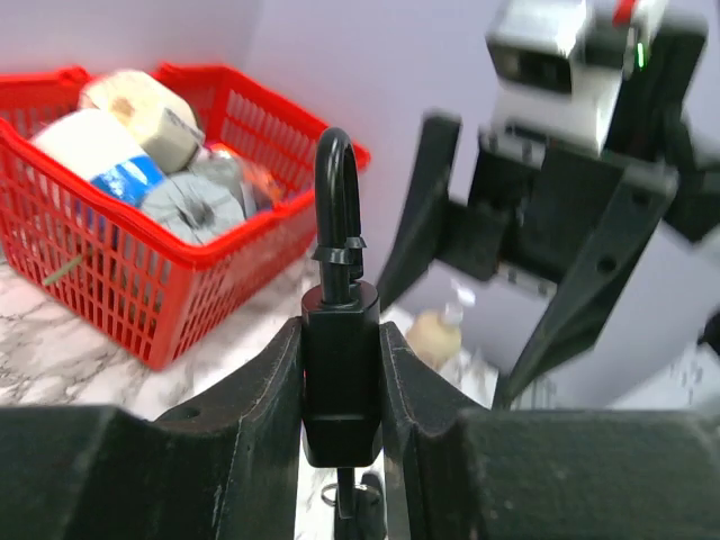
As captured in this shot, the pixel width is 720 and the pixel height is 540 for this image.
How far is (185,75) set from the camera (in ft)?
2.23

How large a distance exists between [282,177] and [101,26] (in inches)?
13.74

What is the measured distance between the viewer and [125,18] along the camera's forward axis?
0.56 meters

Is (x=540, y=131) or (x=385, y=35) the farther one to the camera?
(x=385, y=35)

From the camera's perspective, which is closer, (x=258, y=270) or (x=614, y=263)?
(x=614, y=263)

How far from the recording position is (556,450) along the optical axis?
32 mm

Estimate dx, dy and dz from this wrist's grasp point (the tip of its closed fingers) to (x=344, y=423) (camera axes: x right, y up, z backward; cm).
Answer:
(0.1, -2.5, 2.0)

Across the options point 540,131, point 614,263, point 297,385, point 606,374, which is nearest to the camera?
point 297,385

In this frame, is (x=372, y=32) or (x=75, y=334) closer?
(x=75, y=334)

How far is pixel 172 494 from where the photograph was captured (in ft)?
0.17

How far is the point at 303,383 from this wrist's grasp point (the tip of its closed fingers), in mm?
28

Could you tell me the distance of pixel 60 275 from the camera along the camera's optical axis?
0.46 m

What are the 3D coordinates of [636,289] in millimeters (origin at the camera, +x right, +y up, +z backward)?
(461, -24, -738)

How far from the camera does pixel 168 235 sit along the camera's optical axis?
1.279ft

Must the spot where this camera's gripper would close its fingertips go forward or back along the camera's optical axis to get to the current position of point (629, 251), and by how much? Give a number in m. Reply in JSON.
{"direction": "forward", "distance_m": 0.051}

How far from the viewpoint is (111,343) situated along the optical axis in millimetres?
556

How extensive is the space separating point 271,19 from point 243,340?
55.1cm

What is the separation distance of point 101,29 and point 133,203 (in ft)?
0.88

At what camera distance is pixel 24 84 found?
48.0 cm

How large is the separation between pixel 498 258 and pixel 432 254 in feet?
0.13

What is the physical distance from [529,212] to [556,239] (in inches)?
0.84

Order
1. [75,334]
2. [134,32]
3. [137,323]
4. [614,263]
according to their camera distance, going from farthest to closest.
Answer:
[134,32]
[75,334]
[137,323]
[614,263]

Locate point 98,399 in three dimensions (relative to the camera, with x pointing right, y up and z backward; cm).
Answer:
(-30.2, -14.2, -49.7)

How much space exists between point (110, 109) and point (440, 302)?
0.63 m

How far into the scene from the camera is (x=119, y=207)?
0.39m

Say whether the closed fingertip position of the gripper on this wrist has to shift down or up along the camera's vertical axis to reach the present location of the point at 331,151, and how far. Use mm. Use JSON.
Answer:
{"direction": "up", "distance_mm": 54}

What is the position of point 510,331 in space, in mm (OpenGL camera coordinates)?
(287, -109, -858)
